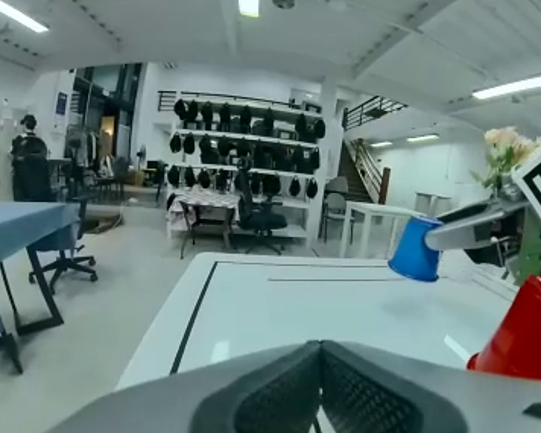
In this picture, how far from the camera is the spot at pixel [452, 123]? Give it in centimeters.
roughly 364.4 centimeters

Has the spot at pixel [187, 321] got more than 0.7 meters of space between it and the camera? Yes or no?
no

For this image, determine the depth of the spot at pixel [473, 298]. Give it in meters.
roughly 0.342 meters

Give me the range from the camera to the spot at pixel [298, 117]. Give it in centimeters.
roughly 291.0 centimeters

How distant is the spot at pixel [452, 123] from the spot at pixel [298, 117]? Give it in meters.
roughly 3.457 meters

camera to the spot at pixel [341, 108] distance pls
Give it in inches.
roughly 198.9 inches

